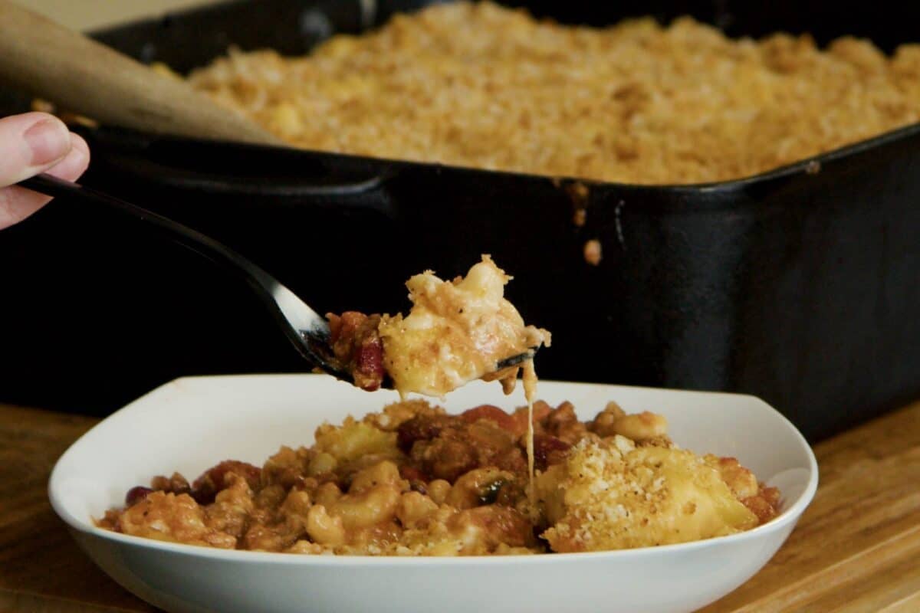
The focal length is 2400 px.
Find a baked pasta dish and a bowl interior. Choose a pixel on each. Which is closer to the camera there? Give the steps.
Baked pasta dish: at (460, 487), depth: about 60.2 cm
Bowl interior: at (309, 402), depth: about 68.8 cm
Depths: 60.2 < 68.8
Closer to the camera: baked pasta dish
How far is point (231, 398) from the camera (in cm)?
68.2
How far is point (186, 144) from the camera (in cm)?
72.5
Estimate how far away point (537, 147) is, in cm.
80.4
